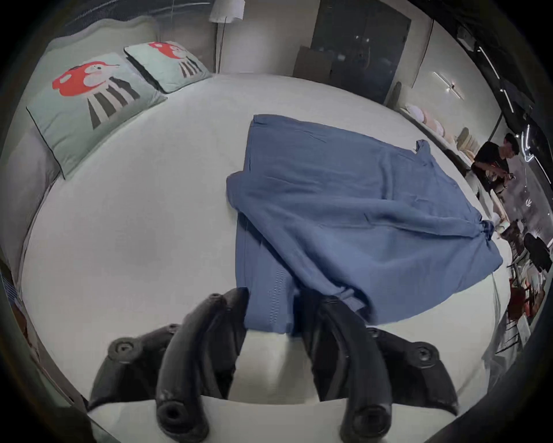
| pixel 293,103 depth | 380 mm. |
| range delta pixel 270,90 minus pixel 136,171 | 285 mm. |
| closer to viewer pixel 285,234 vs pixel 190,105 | Pixel 285,234. |
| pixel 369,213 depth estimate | 183 mm. |
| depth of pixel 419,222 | 183 mm. |
